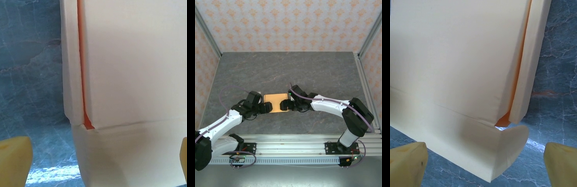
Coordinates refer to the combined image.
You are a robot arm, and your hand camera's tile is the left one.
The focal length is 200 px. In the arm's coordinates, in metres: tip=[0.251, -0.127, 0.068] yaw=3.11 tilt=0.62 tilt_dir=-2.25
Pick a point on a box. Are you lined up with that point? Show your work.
Box: pixel (161, 41)
Spot straight below the gripper: (101, 142)
Gap right in the image ≈ 0.040 m
Gap up in the image ≈ 0.054 m
Image right, in the arm's axes = (cos(yaw), sin(yaw)) = (cos(3.11), sin(3.11)) = (-1.000, 0.032)
Image up, in the arm's axes = (-sin(yaw), cos(yaw)) = (-0.032, -1.000)
Move = gap right × image right + gap up × image up = 0.040 × (-1.000, 0.032) + 0.054 × (-0.032, -1.000) = (-0.042, -0.053) m
New position = tip + move = (0.251, -0.127) + (-0.042, -0.053) = (0.209, -0.180) m
Length of the move = √((-0.042)² + (-0.053)²) = 0.068 m
Lined up (within 0.02 m)? 0.068 ≥ 0.02, so no
